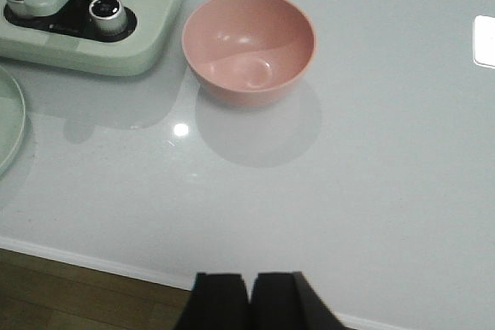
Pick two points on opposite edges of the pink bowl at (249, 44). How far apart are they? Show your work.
Real span ≈ 12.7 cm
Opposite edges: (183, 50), (314, 50)
Apparent span = 314 − 183 = 131 px
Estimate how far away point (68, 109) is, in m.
0.45
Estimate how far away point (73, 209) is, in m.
0.40
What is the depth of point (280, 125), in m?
0.45
